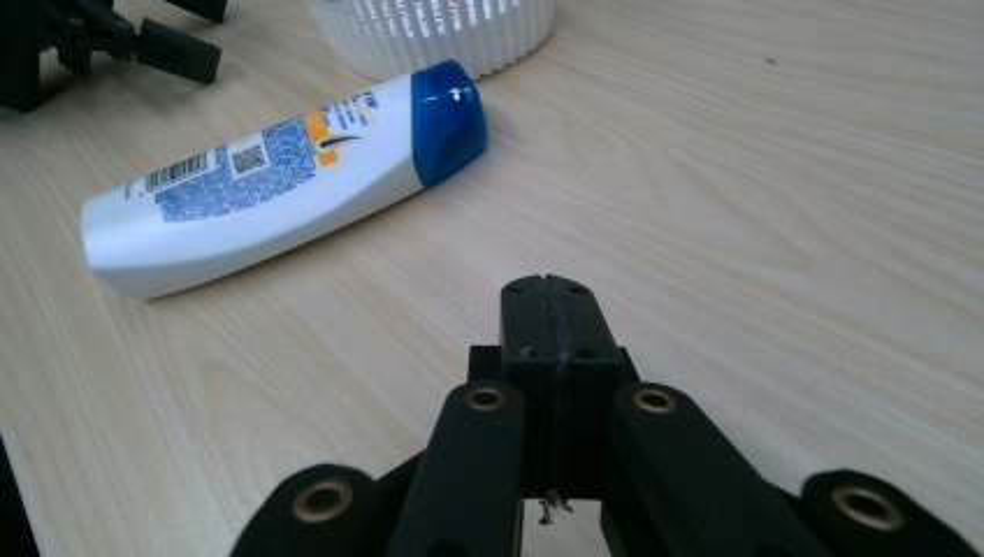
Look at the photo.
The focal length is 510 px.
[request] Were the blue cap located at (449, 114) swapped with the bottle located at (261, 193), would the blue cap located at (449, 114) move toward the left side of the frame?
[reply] yes
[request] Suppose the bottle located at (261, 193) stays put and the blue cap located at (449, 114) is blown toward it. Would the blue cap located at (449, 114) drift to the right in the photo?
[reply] no
